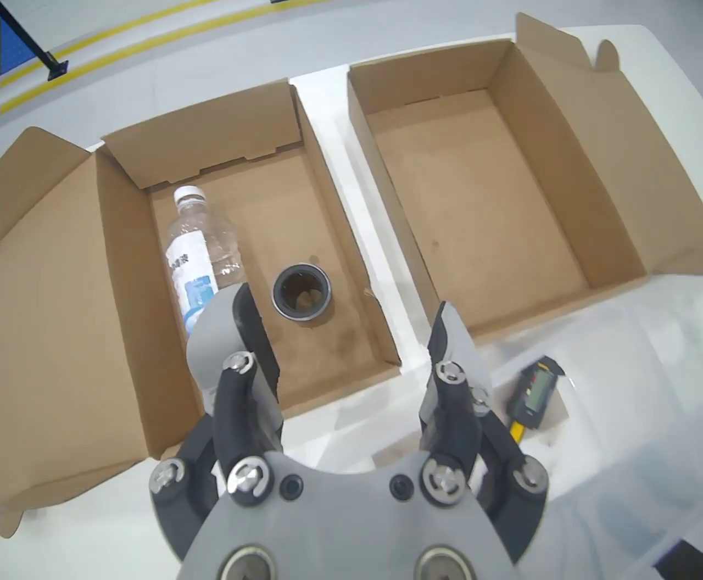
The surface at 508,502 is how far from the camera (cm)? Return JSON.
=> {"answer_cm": 7}
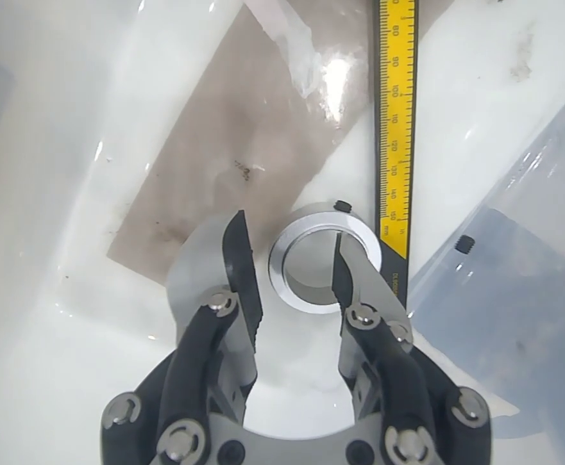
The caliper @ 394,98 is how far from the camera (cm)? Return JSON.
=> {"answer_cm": 12}
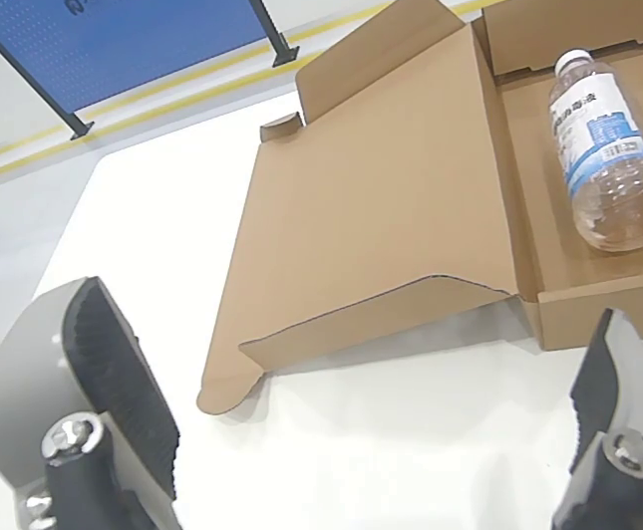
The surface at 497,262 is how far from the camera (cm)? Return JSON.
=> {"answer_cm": 28}
